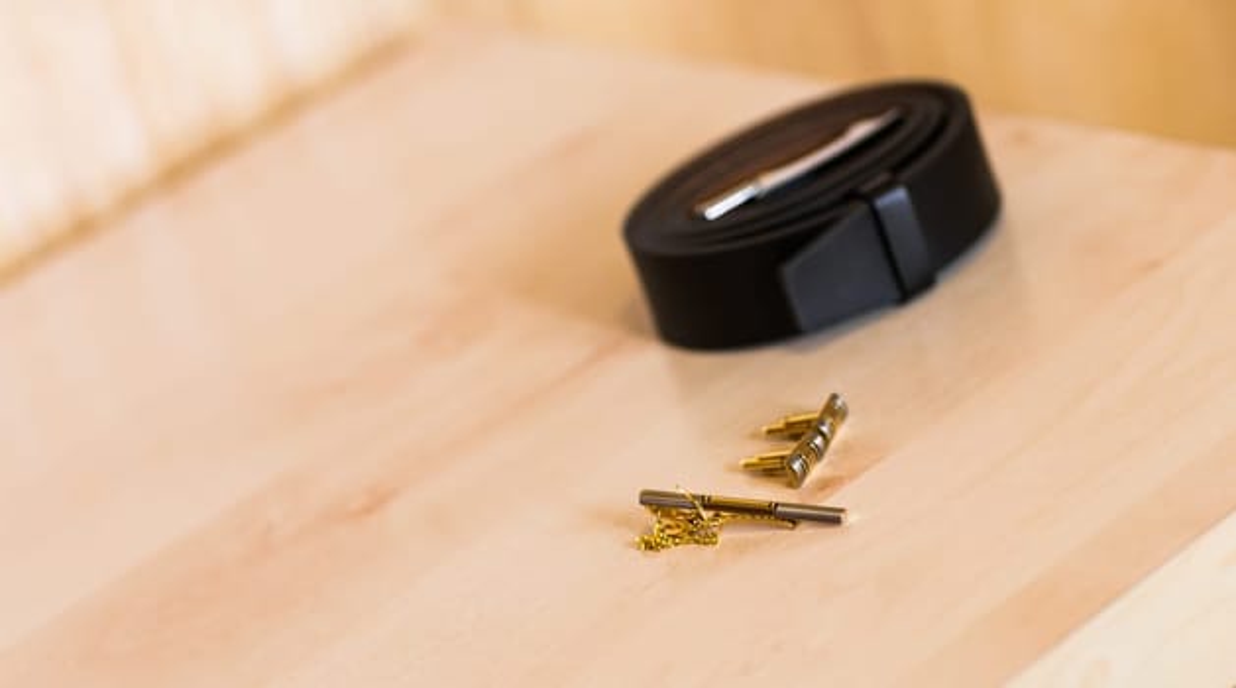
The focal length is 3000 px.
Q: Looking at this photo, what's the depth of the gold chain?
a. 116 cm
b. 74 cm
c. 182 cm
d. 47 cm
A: b.
